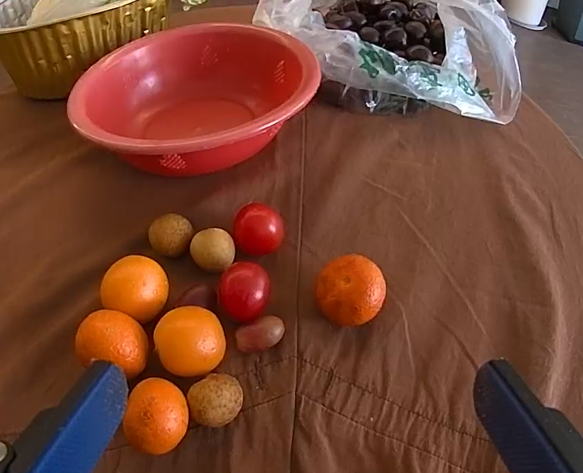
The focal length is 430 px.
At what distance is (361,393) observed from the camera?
0.660 ft

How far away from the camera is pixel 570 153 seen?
1.095 feet

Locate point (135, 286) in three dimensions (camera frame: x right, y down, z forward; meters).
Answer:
(-0.082, 0.026, 0.209)

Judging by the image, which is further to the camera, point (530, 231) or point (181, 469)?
point (530, 231)

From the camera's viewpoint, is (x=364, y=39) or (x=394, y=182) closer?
(x=394, y=182)

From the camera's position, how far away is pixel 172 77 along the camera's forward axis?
364 millimetres

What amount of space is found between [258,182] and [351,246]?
83 millimetres

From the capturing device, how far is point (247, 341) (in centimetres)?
21.0

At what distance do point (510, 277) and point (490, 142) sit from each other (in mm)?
147

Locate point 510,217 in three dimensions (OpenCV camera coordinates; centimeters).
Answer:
(16.0, -1.4, 27.9)

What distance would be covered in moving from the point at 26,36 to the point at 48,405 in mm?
330

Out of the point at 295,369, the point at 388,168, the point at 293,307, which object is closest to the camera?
the point at 295,369

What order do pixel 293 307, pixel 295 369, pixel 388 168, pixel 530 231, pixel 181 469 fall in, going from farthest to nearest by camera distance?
pixel 388 168
pixel 530 231
pixel 293 307
pixel 295 369
pixel 181 469

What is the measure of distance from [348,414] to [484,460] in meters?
0.075

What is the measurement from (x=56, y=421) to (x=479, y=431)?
0.635 ft

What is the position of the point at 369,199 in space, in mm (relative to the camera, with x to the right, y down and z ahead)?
(54, -26, 290)

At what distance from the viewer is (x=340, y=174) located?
30.5cm

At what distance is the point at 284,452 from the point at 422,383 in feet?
0.261

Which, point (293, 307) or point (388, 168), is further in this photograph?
point (388, 168)

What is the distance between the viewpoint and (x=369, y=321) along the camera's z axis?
228 millimetres

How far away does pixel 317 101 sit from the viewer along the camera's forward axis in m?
0.367

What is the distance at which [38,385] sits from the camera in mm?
197

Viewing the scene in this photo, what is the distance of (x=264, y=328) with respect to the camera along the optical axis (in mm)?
212
